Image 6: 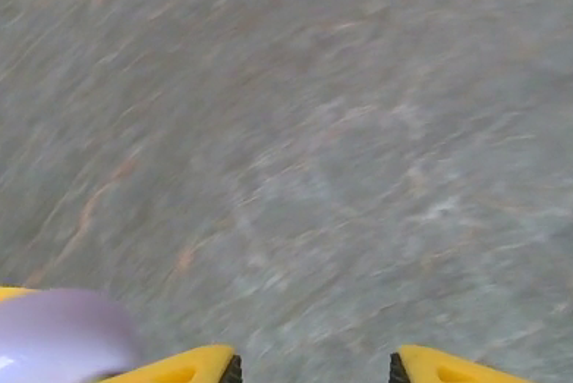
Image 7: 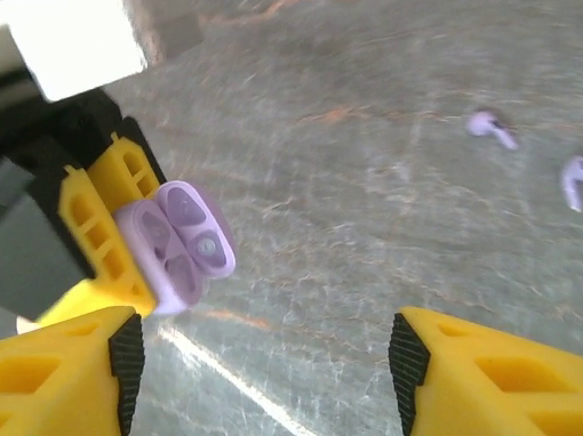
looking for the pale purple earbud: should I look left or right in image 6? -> Left
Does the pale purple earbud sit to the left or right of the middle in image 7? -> Right
